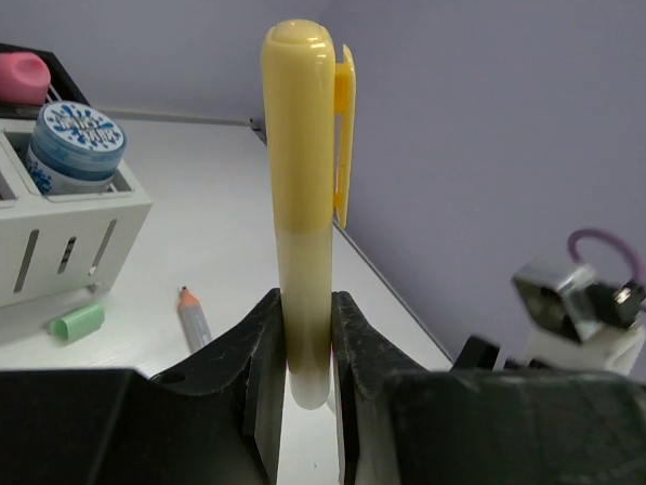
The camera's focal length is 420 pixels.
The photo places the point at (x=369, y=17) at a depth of 77.6 cm.
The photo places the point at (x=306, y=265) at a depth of 10.6 cm.
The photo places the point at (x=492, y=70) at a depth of 68.0 cm.
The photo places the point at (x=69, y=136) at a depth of 32.3 cm.
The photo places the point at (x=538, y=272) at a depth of 25.0 cm.
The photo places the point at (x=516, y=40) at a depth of 65.3 cm.
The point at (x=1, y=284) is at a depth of 33.1 cm.
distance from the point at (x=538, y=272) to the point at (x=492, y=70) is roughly 54.0 cm
